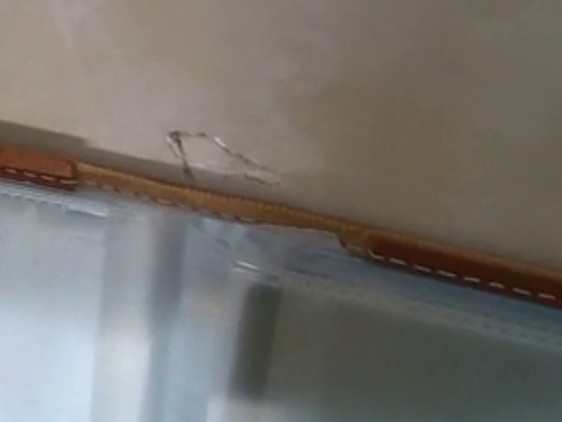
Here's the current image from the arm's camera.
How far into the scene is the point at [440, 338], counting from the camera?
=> 11.1 centimeters from the camera.
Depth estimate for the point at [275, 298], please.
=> It's 11.4 centimeters away.
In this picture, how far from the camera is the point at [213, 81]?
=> The point at [213, 81] sits about 10.5 centimeters away.
